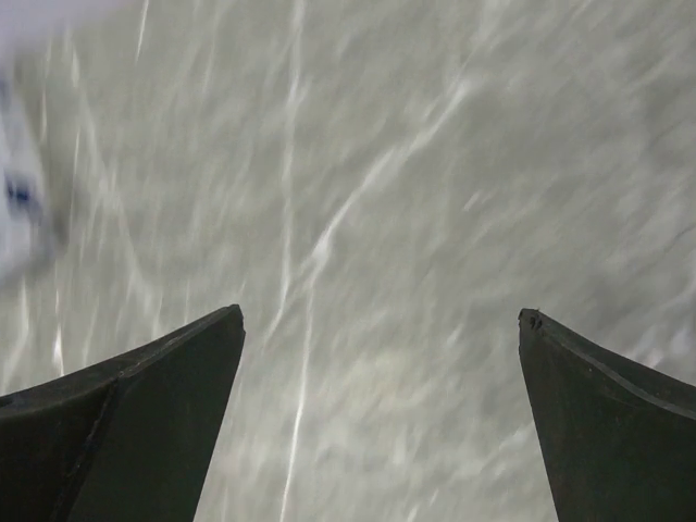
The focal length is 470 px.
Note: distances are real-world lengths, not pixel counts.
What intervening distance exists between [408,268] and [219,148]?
176 millimetres

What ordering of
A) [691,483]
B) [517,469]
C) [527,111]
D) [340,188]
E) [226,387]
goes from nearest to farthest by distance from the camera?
[691,483]
[226,387]
[517,469]
[527,111]
[340,188]

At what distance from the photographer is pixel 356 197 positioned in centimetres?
31.7

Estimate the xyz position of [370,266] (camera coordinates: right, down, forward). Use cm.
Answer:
(1.5, 0.4, 30.6)

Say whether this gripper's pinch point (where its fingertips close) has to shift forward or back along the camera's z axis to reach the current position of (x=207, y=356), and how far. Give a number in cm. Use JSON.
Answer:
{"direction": "back", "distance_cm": 2.3}

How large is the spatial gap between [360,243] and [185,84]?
203 mm

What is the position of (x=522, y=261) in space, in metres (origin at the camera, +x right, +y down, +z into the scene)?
(0.104, 0.000, 0.271)

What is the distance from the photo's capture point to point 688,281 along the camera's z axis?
23.7cm

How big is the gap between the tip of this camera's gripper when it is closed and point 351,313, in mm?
157

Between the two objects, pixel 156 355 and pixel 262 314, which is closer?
pixel 156 355

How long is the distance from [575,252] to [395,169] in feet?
0.409

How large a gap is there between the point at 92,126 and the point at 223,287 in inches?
7.72

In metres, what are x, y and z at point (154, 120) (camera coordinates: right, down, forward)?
(-0.154, -0.113, 0.392)

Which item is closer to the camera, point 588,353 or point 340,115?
point 588,353

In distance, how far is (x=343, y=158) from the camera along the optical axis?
32.6 cm

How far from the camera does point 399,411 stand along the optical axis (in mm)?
284

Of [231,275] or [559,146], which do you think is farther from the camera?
[231,275]

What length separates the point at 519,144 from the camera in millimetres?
283

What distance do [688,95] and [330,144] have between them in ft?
0.733

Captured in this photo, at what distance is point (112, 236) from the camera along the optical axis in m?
0.388

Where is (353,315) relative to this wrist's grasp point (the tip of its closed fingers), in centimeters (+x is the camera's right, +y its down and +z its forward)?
(-0.5, 1.7, 15.5)

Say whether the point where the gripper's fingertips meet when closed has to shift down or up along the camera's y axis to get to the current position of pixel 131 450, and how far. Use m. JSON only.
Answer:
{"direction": "down", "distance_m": 0.018}

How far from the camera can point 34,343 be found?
39.9cm

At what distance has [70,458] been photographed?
0.077 meters

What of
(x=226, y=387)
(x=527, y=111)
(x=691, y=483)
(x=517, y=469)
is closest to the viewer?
(x=691, y=483)

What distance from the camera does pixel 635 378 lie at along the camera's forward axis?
8.3cm

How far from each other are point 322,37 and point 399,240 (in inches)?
6.55
